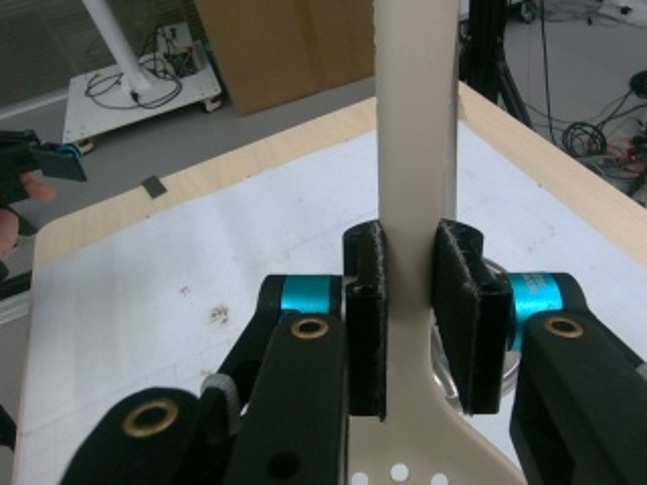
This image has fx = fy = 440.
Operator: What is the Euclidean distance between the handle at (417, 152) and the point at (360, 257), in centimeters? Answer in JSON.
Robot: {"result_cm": 2.5}
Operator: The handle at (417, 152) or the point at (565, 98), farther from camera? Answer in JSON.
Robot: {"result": "point at (565, 98)"}
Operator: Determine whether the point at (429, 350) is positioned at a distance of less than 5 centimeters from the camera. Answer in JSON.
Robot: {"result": false}
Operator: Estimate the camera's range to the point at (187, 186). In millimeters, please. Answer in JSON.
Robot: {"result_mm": 573}
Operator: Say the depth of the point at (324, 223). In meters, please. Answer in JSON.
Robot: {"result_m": 0.455}
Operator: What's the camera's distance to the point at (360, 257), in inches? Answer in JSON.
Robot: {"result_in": 3.4}
